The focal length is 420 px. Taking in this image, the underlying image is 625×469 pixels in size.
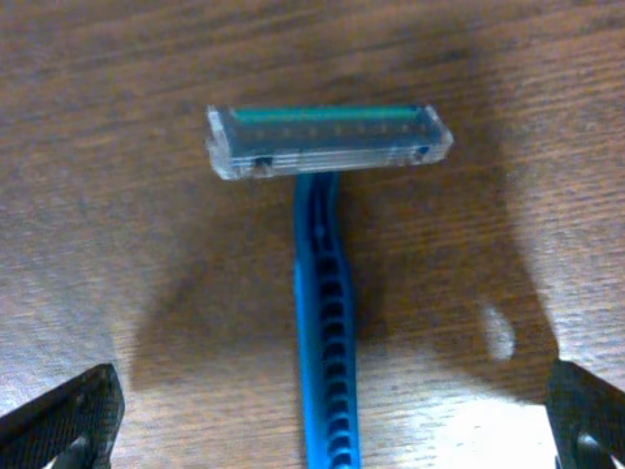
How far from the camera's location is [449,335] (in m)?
0.10

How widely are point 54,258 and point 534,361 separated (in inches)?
4.58

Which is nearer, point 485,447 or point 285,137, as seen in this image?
point 285,137

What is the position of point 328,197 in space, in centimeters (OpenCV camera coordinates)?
(0.3, -0.8, 8.8)

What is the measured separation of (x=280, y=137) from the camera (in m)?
0.07

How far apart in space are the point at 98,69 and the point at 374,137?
6.2 centimetres

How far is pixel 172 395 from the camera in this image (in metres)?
0.10

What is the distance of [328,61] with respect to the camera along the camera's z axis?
3.49 inches

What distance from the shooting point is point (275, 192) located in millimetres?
94

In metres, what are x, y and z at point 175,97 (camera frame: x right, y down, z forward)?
(-0.030, -0.030, 0.092)

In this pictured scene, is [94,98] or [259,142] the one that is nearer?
[259,142]

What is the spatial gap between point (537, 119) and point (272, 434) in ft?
0.32

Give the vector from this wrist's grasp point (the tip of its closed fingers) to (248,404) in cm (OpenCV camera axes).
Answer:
(-1.8, 0.7, 1.0)

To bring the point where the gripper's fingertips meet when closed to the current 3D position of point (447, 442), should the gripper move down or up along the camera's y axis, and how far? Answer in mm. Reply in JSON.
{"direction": "down", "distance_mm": 17}

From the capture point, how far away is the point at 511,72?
87 millimetres

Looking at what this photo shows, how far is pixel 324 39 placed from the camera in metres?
0.09

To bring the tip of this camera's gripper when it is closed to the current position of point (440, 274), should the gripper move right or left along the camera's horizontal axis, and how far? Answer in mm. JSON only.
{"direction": "right", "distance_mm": 27}

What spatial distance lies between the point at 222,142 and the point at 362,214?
3.9cm

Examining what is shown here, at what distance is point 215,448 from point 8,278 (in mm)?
65

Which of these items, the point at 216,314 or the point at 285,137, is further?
the point at 216,314

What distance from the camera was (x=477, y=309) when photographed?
0.10m

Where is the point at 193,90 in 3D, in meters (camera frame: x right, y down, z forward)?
(-0.026, -0.031, 0.091)

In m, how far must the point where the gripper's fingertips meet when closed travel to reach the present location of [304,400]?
0.005

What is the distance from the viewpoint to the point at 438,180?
0.09m

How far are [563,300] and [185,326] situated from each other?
0.291 ft
